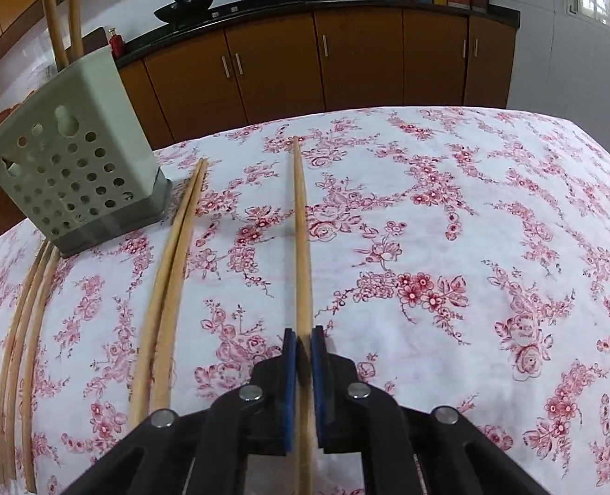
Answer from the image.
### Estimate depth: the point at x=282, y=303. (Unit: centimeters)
14.6 cm

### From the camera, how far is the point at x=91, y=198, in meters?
0.175 m

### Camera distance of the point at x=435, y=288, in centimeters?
13.9 cm

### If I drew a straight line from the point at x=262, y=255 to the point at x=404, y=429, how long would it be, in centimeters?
12.9 cm

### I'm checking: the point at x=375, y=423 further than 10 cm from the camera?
no

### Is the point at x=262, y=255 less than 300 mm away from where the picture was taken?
yes

